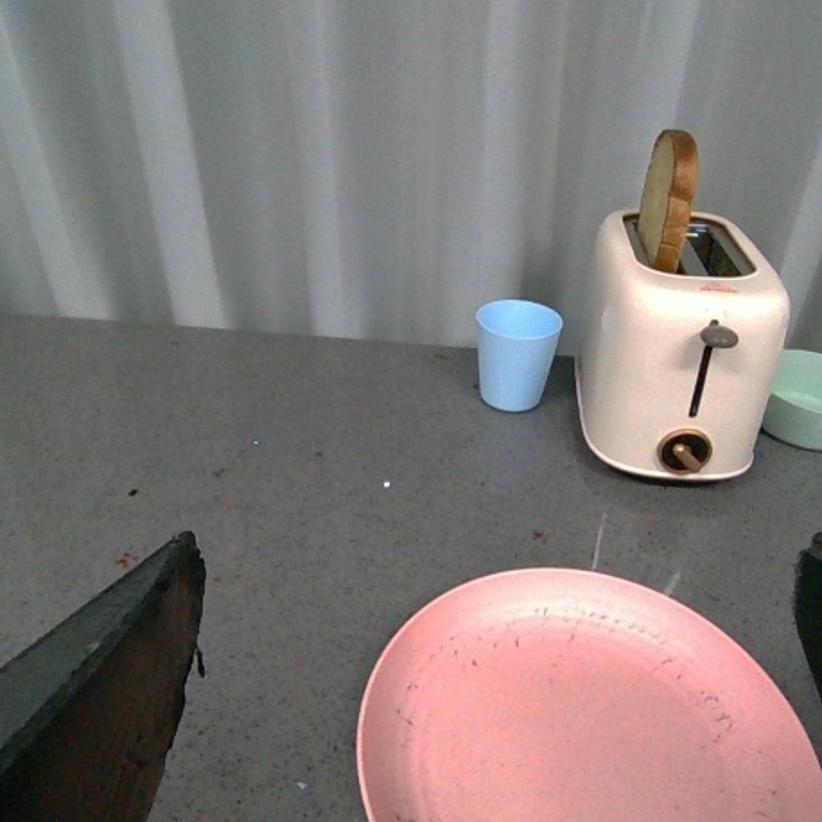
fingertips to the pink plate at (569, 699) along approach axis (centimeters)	19
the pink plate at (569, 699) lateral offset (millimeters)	70 right
